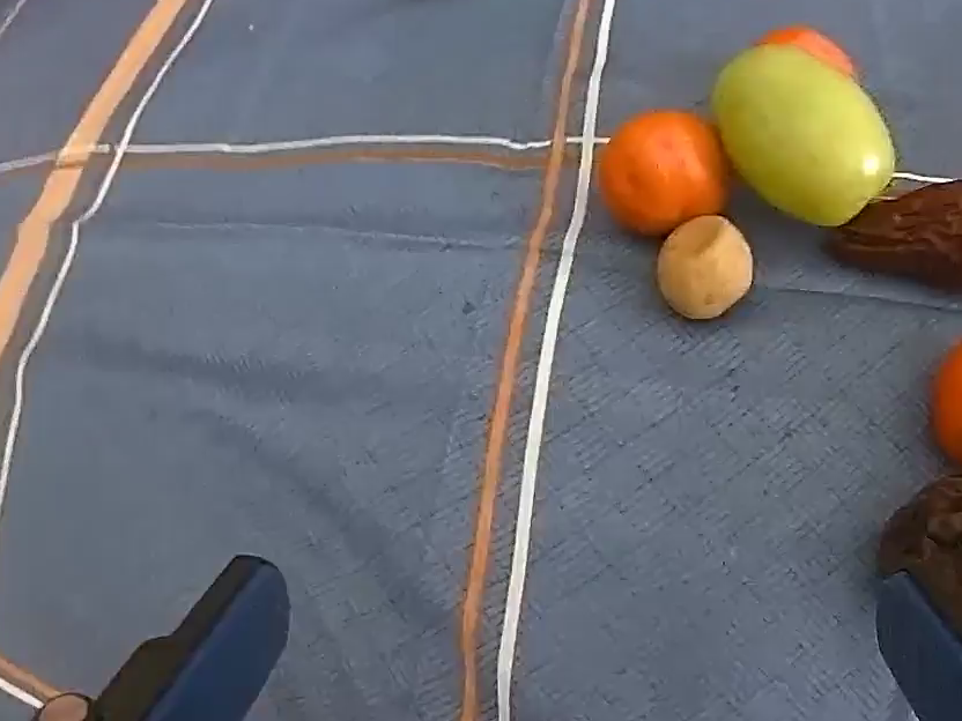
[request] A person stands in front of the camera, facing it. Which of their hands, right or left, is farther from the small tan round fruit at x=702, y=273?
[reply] right
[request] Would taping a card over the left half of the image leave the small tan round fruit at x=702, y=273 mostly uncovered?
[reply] yes
